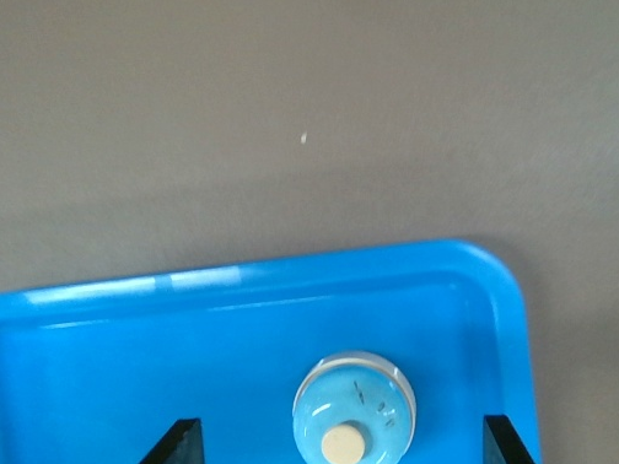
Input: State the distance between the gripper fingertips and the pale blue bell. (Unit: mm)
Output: 57 millimeters.
